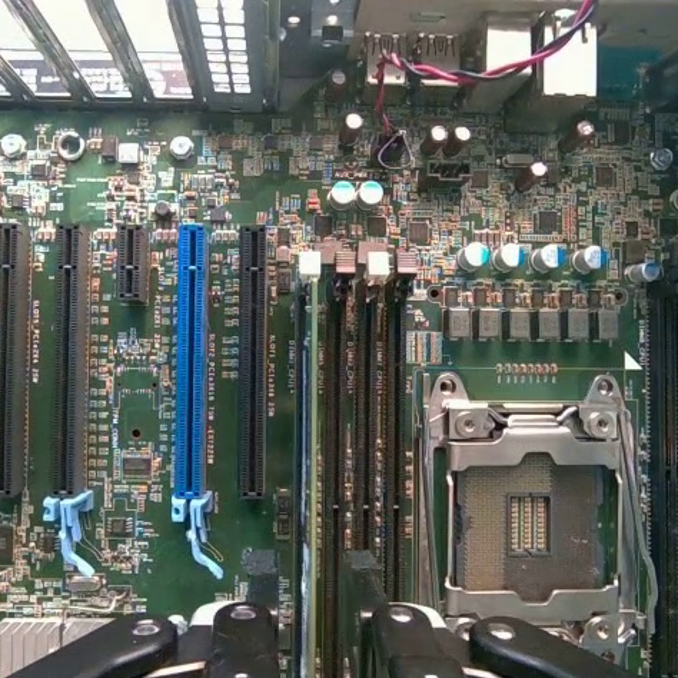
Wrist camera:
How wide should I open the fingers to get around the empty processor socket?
Around 48 millimeters, I'd say.
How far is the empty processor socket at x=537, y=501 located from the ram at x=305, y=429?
Just about 85 millimeters.
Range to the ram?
About 187 millimeters from the camera.
